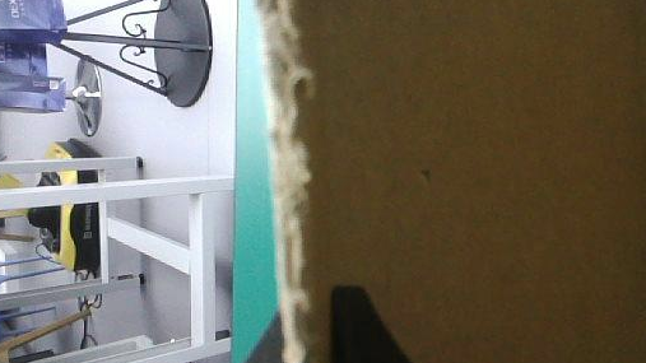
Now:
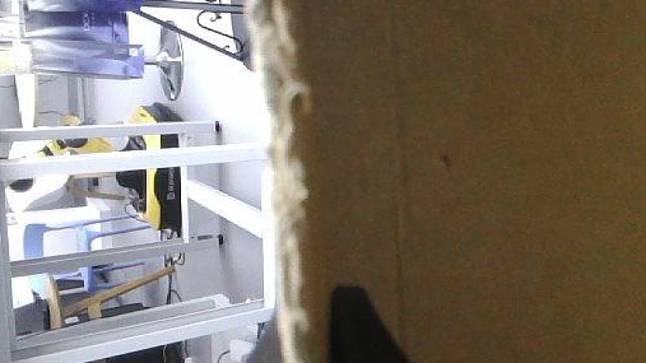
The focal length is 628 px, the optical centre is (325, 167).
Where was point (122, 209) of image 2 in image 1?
[32, 251]
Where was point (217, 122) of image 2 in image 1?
[139, 158]
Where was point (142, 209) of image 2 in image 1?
[55, 249]
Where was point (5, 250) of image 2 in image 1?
out of view
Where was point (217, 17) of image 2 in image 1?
[141, 51]
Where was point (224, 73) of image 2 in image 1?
[147, 108]
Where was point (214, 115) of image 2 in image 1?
[136, 150]
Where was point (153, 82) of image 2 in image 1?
[69, 117]
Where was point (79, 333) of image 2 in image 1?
out of view
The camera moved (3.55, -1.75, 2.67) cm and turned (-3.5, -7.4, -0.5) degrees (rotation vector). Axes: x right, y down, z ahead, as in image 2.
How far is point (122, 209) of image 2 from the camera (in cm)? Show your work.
In image 1: (32, 251)
Lens distortion: small
Corrected for the turn = (32, 251) rotated by (3.5, 7.4, 0.5) degrees = (127, 207)
Shift in x = 127 − 122 = 5 px, too small to triangulate
Depth by eye ≈ 418.5 cm
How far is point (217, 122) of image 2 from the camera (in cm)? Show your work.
In image 1: (139, 158)
Lens distortion: small
Corrected for the turn = (139, 158) rotated by (3.5, 7.4, 0.5) degrees = (224, 119)
Shift in x = 224 − 217 = 7 px, too small to triangulate
Depth by eye ≈ 313.0 cm
